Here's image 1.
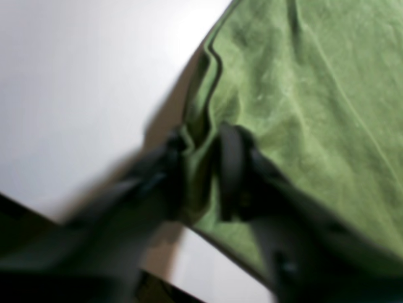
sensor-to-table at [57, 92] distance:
0.103m
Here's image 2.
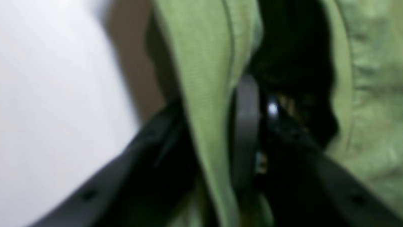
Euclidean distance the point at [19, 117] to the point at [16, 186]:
0.023m
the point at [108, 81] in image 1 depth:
0.110m
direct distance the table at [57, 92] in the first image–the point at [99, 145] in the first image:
0.029m
